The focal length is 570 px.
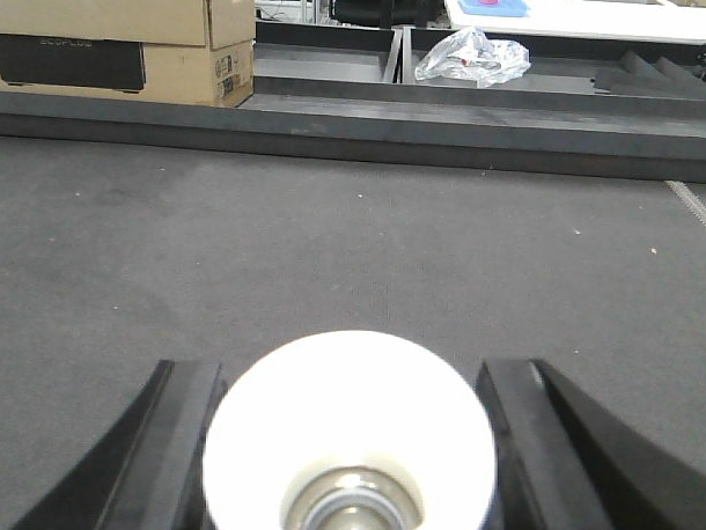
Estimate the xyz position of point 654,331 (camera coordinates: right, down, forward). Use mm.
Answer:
(331, 73, 639)

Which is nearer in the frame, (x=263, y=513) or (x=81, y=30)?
(x=263, y=513)

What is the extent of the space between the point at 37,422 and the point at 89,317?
5.51 inches

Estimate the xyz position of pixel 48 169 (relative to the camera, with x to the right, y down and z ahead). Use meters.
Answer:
(-0.471, -0.148, 0.886)

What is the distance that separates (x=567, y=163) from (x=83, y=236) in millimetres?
743

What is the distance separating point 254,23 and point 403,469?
1.103 metres

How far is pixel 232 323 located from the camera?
625mm

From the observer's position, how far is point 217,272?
2.286 feet

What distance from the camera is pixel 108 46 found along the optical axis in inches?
35.57

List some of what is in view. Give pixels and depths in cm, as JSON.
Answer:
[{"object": "belt", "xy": [352, 241], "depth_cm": 76.6}]

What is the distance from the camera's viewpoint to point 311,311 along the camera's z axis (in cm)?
64.8

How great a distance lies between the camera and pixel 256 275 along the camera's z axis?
0.695m

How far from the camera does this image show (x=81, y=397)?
0.531 metres

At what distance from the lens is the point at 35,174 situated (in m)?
0.874

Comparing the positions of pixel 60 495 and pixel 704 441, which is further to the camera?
pixel 704 441

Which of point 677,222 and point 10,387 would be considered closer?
point 10,387

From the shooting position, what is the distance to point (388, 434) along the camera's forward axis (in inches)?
4.56
